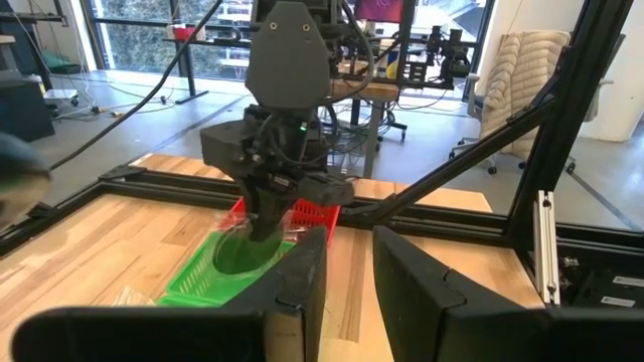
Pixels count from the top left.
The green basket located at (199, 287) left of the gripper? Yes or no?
yes

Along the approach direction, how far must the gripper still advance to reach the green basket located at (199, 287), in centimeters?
approximately 22.2 cm

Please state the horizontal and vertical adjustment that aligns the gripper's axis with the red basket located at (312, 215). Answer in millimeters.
left 30 mm and down 168 mm

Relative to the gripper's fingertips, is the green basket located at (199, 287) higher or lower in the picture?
lower

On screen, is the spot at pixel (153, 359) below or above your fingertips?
below

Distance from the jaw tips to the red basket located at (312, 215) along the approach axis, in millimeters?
approximately 373 mm

